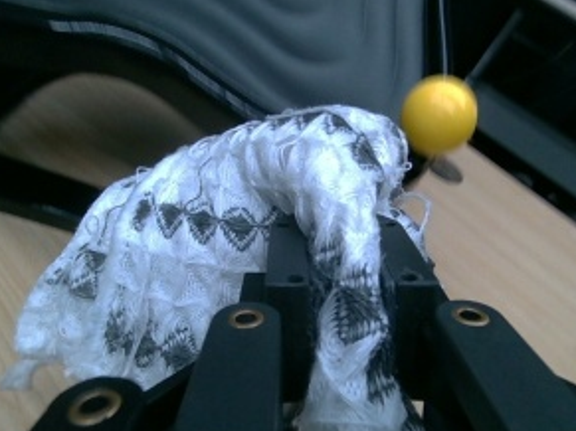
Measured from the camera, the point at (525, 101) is 159.5 centimetres away.
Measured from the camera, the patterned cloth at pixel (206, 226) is 9.8 centimetres away.
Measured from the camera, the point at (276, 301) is 7.5 centimetres away.
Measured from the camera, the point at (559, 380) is 5.4 centimetres away.
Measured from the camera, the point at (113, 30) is 16.9 centimetres away.
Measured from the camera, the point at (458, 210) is 38.6 centimetres away.
